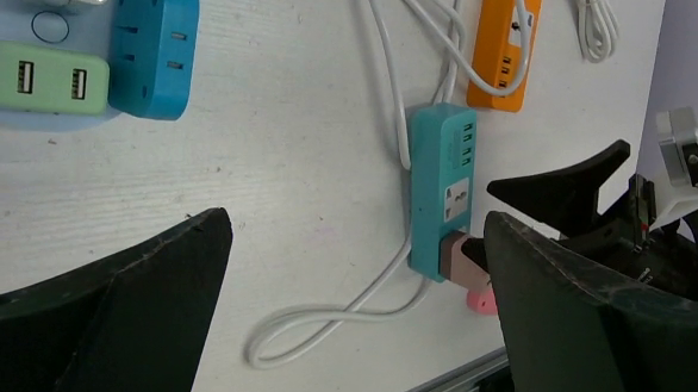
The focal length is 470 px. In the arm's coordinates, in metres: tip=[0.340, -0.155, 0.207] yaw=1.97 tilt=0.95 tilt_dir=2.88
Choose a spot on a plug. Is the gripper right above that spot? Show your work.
Plug: pixel (155, 30)
Going straight down, the gripper lands at: (170, 152)
Error right in the picture ≈ -0.027 m
Error up in the picture ≈ 0.066 m
Picture right, in the arm's axes = (cos(yaw), sin(yaw)) = (cos(1.97), sin(1.97)) = (-0.389, 0.921)
Picture up, in the arm's axes = (-sin(yaw), cos(yaw)) = (-0.921, -0.389)
Move = error right × picture right + error up × picture up = -0.027 × (-0.389, 0.921) + 0.066 × (-0.921, -0.389) = (-0.050, -0.051) m
New position = tip + move = (0.340, -0.155) + (-0.050, -0.051) = (0.290, -0.206) m
Length of the move = √((-0.050)² + (-0.051)²) = 0.071 m
Lined up (within 0.02 m)? 0.071 ≥ 0.02, so no
